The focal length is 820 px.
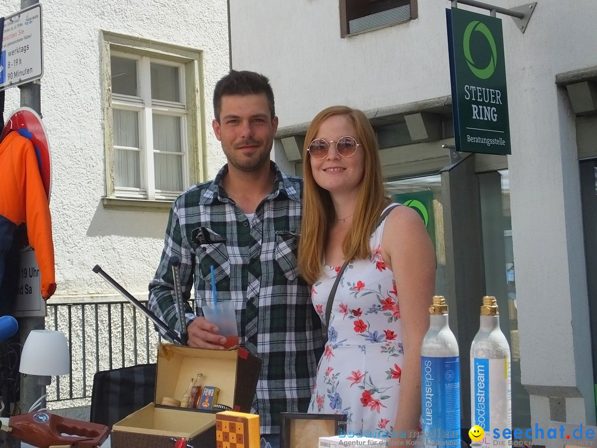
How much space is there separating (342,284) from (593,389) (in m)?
4.72

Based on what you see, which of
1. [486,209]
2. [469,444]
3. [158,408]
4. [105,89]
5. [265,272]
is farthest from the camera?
[105,89]

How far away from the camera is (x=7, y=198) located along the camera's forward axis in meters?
5.18

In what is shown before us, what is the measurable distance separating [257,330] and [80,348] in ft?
22.2

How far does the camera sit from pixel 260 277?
2.83 metres

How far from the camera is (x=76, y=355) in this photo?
29.7 feet

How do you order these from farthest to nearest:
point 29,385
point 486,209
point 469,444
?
point 486,209 > point 29,385 > point 469,444

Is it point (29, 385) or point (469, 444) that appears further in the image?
point (29, 385)

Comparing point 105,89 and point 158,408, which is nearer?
point 158,408

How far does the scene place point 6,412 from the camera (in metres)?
5.33

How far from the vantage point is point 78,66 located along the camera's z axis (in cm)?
966

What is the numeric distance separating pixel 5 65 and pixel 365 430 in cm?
398

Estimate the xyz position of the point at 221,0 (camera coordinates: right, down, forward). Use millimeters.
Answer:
(-1050, -3059, 11250)

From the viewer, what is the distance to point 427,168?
753cm

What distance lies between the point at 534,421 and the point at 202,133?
19.9 ft

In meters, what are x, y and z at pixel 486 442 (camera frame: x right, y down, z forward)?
(0.36, 0.42, 1.58)

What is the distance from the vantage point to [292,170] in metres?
8.57

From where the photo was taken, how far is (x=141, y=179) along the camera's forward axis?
34.2 feet

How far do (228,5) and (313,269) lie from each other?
7.37 metres

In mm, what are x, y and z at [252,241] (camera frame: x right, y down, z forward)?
(-162, 62, 2912)

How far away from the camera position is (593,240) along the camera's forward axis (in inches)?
255

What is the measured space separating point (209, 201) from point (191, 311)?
45cm

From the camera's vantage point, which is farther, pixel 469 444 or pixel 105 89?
pixel 105 89
